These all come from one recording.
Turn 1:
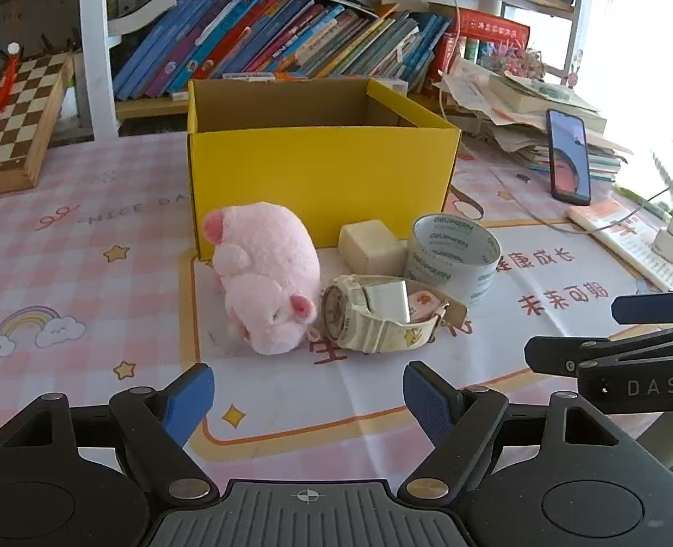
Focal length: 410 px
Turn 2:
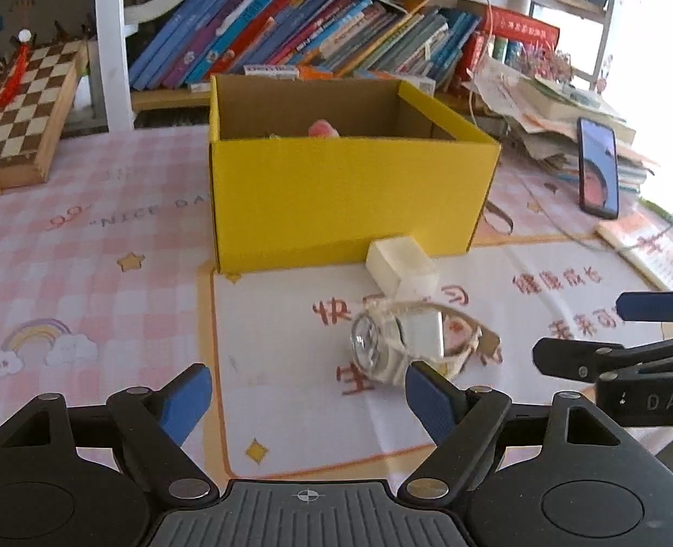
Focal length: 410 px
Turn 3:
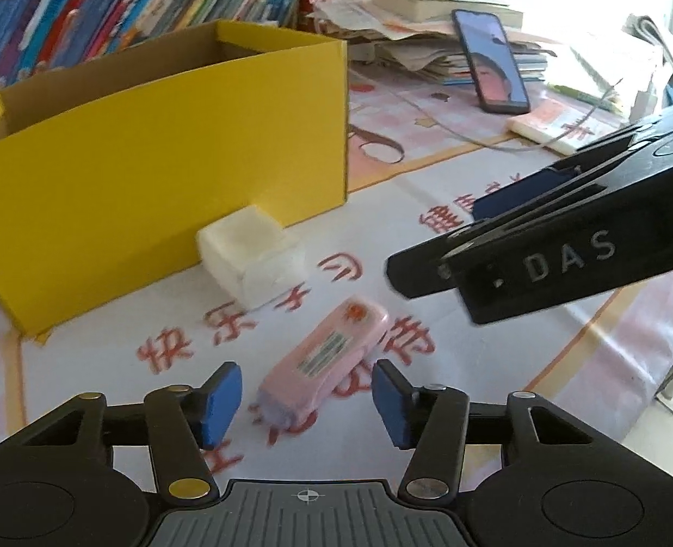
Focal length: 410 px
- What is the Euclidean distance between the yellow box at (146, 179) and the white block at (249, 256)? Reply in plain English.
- Best guess: 6.8 cm.
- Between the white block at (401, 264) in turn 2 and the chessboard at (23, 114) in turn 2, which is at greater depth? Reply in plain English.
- I'd go with the chessboard.
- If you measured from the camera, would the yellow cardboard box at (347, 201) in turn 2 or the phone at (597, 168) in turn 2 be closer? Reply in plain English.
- The yellow cardboard box.
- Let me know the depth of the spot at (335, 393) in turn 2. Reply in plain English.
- The spot at (335, 393) in turn 2 sits about 25.5 cm away.
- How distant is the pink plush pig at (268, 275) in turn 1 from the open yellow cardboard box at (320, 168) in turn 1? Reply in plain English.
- ~11.4 cm
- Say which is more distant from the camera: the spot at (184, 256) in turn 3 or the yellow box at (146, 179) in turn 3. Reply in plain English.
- the spot at (184, 256) in turn 3
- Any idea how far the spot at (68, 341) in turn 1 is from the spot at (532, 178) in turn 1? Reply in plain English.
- About 65.6 cm.
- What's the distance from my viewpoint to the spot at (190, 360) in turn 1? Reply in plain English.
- Its depth is about 25.9 cm.
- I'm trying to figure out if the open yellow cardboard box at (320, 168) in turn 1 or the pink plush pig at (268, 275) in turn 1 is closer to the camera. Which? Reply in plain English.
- The pink plush pig is in front.
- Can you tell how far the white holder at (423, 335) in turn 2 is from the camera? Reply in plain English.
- Estimated at 24.4 cm.
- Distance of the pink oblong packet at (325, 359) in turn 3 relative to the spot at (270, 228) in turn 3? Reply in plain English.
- Looks like 8.6 cm.
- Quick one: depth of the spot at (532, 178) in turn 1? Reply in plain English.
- Roughly 59.6 cm from the viewpoint.
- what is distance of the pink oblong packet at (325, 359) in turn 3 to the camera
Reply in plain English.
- About 17.2 cm from the camera.
